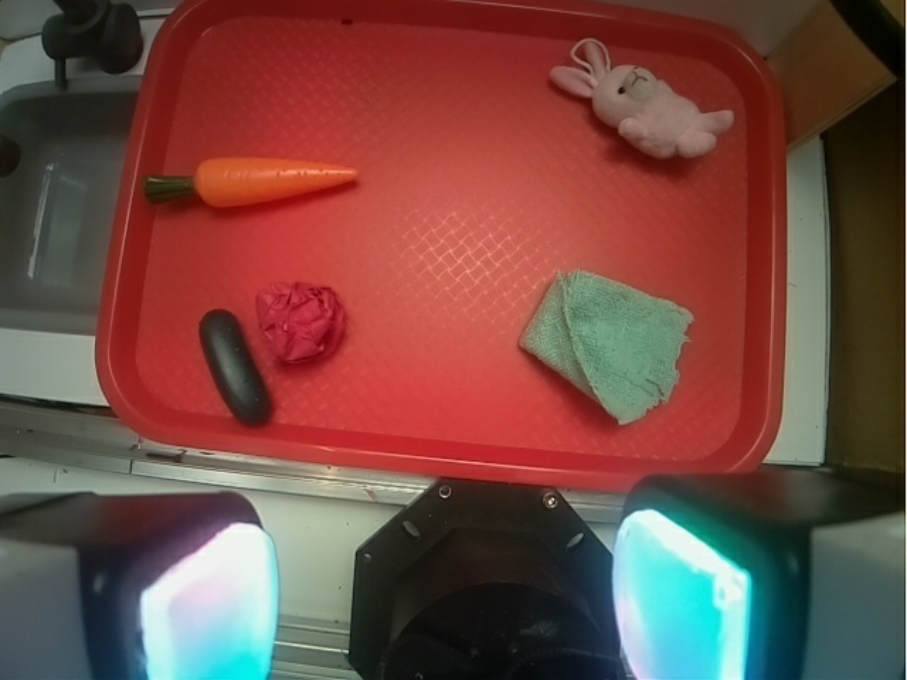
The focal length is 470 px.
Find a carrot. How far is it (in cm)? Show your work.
Position in the image: (269, 180)
Endpoints: (145, 182), (353, 182)
Apparent size = 353 - 145 = 208 px
Actual size ≈ 12.5 cm
Depth = focal length × actual size / apparent size = 470 × 12.5 / 208 = 28.2 cm
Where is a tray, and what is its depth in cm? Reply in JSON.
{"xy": [454, 439], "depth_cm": 28.1}
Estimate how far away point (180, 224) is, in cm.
29.5
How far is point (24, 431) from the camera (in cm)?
29.6
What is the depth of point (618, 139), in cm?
29.2
